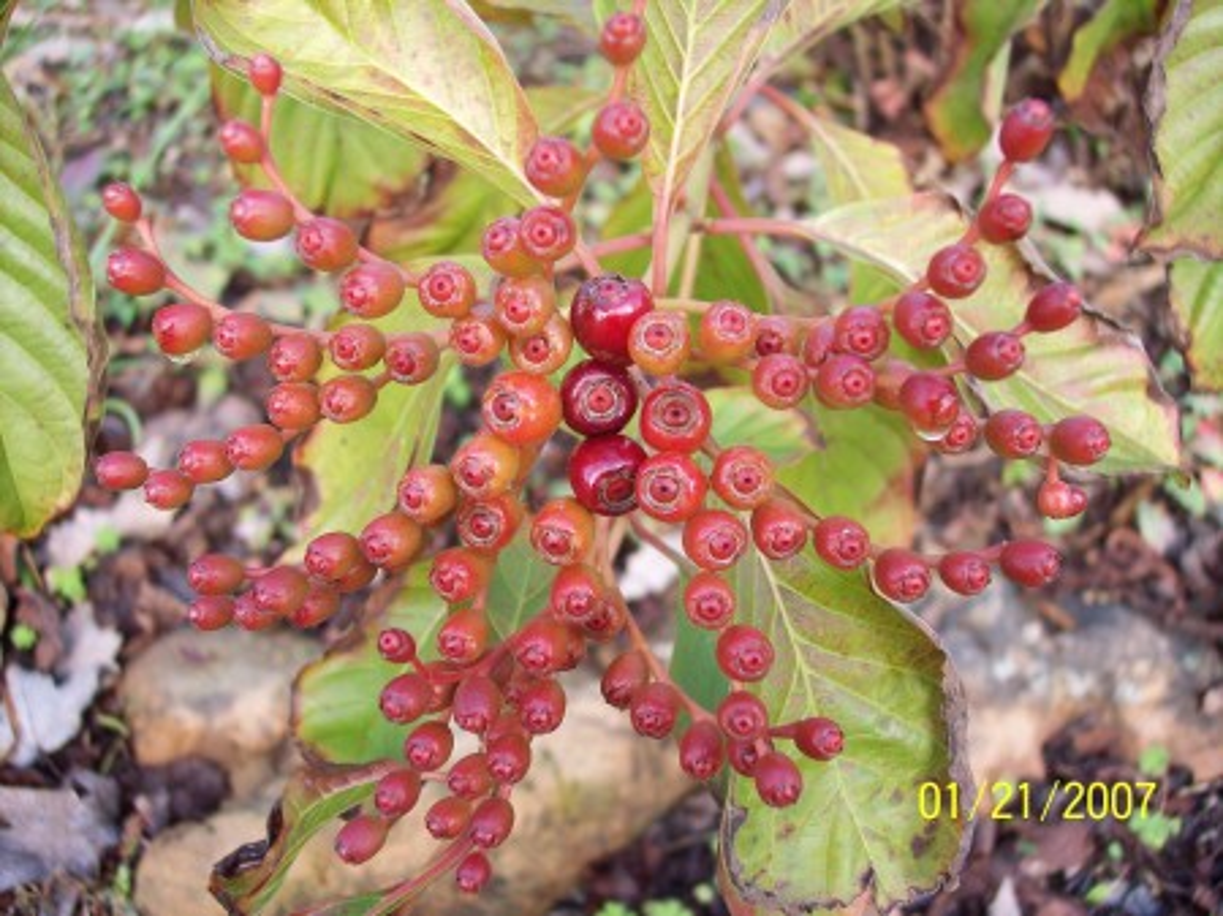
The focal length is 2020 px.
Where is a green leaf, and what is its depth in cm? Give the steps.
Pixel: (1001, 305)
Edges: (852, 205), (1178, 452)
Apparent span = √((1178 − 852)² + (452 − 205)²) = 409 px
Actual span ≈ 5.0 cm
Depth = focal length × actual span / apparent span = 2020 × 5.0 / 409 = 24.7 cm
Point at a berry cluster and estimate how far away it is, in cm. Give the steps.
Pixel: (601, 463)
Edges: (112, 487), (1107, 438)
Apparent span = √((1107 − 112)² + (487 − 438)²) = 996 px
Actual span ≈ 10.6 cm
Depth = focal length × actual span / apparent span = 2020 × 10.6 / 996 = 21.5 cm
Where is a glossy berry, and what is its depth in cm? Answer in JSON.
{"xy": [610, 316], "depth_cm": 21.1}
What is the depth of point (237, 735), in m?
0.343
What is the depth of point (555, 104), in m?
0.303
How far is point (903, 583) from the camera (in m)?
0.214
